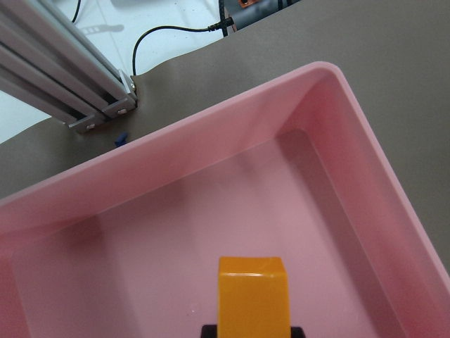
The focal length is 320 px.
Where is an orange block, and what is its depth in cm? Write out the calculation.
Position in the image: (254, 297)
Opposite edges: (219, 297), (287, 297)
Span in the image = 287 - 219 = 68 px
Actual span ≈ 2.4 cm
Distance from the camera = focal length × actual span / span in the image = 320 × 2.4 / 68 = 11.3 cm
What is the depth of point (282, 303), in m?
0.110
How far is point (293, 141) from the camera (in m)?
0.296
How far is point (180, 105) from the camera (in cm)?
31.4
